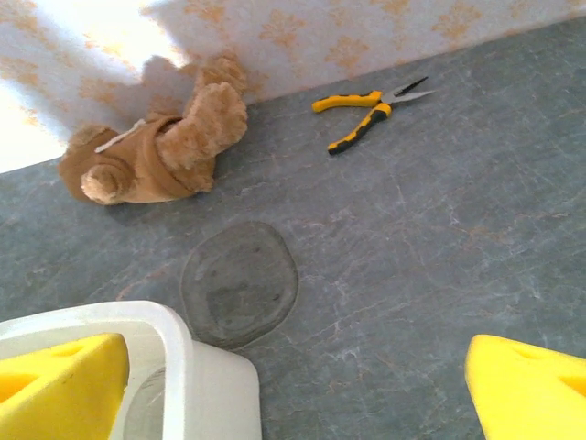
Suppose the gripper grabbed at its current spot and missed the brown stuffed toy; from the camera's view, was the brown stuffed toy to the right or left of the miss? left
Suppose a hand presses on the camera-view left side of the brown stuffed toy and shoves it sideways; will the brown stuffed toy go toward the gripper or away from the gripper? toward the gripper
